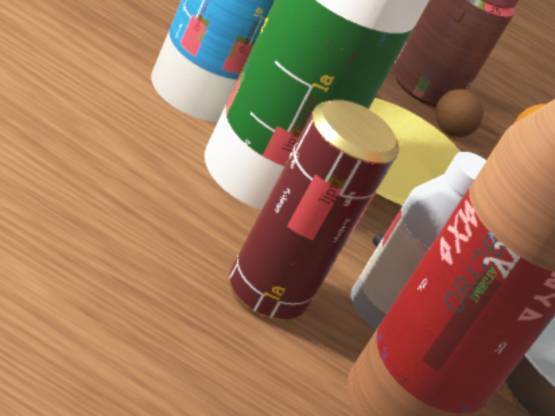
What distance is the can seen at [313, 209] from the camera at? I need it in millimetres. Number only.
=> 552
What distance is the bottle seen at [526, 233] from the camera at? I need it in millimetres. Number only.
=> 473
distance from camera to the ball seen at [460, 113]? I need it in millimetres. Number only.
=> 852
I'd like to know which is nearer the camera: the spot at [313, 92] or the spot at [418, 346].
=> spot at [418, 346]
Which has the lower depth value, the spot at [416, 86] or the spot at [501, 358]?
=> spot at [501, 358]
Tell me how far into the scene the spot at [361, 330] sits, measured from the camera. I need it in millimetres. Number only.
=> 631
Say the depth of the spot at [358, 404]. I need it in millimetres. Number only.
=> 571
Tell me how far into the scene the spot at [292, 136] sits, measured from the camera. I need it in millimetres. Number only.
=> 648
